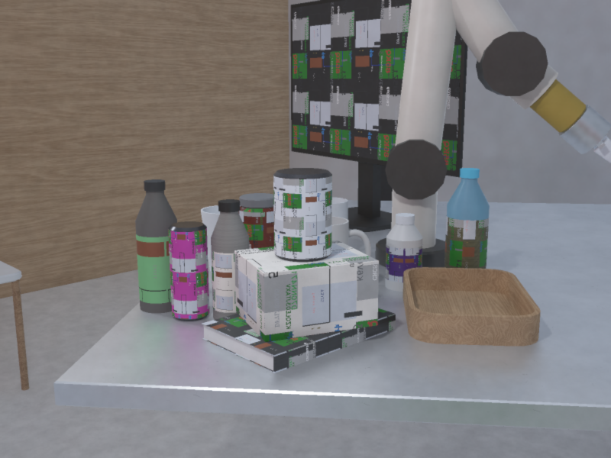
Q1. Which of pixel column 460, row 123 or the can at column 189, row 270 is the shorter distance from the camera?
A1. the can at column 189, row 270

Q2. how far away is the tray at column 469, row 299 from the camera in this shot
Roughly is fine.
A2. approximately 106 cm

Q3. What's the z-distance of the bottle at column 154, row 249 from the camera? Roughly is fine.
A3. approximately 99 cm

